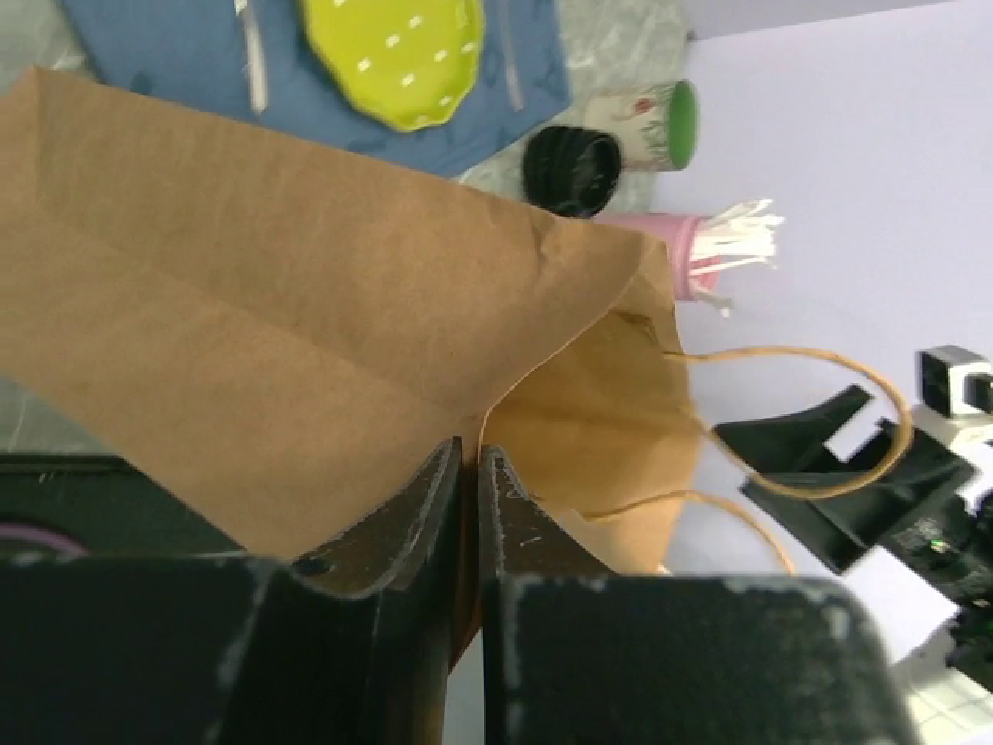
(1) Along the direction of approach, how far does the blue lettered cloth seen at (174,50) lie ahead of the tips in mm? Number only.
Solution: 304
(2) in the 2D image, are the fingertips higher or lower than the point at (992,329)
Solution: Lower
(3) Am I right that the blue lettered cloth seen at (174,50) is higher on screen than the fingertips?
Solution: Yes
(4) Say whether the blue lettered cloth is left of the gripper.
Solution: Yes
